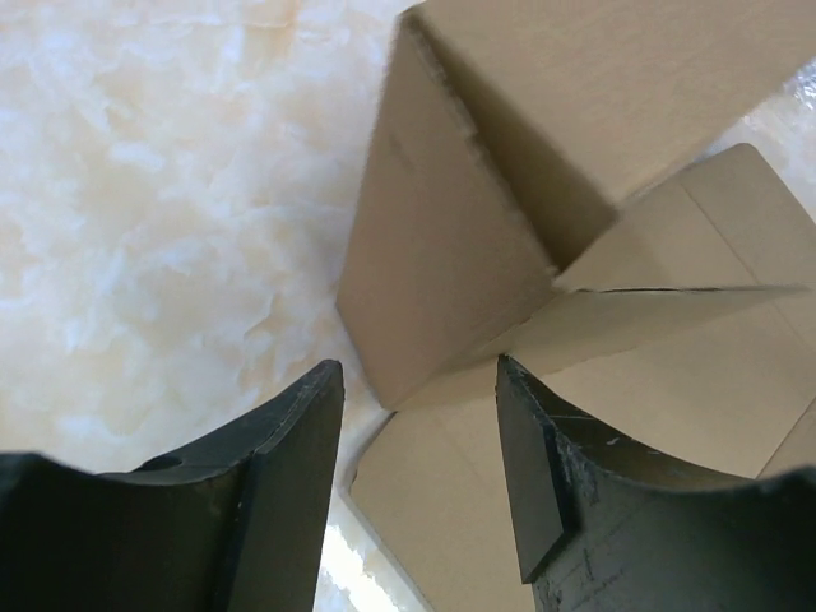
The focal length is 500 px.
the box @ [525, 247] depth from viewpoint - 103 millimeters.
the box @ [525, 247] lateral side - Right.
